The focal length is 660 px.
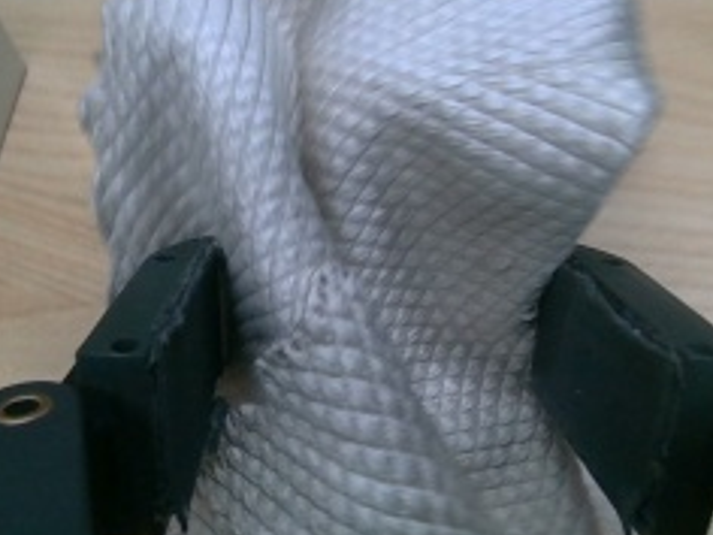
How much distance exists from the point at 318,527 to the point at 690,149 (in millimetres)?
117

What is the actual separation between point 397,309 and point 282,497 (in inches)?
1.14

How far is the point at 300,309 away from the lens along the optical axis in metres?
0.087

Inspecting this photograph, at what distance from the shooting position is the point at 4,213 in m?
0.141

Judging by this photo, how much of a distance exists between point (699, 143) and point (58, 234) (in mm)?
141

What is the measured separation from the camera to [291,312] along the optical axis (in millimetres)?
87

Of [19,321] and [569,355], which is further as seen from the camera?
[19,321]

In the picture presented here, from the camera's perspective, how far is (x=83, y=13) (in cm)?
17.3

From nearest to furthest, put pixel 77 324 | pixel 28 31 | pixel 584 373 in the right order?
pixel 584 373, pixel 77 324, pixel 28 31

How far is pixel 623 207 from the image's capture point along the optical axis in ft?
0.458

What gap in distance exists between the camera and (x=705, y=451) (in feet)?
0.228

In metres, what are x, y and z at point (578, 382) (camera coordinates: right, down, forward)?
(0.028, 0.015, 0.085)

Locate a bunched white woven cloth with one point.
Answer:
[412, 134]

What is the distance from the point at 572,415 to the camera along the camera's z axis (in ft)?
0.283

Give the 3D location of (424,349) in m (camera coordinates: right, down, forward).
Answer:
(0.009, 0.011, 0.092)

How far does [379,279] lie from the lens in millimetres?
90

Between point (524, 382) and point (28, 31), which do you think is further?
point (28, 31)
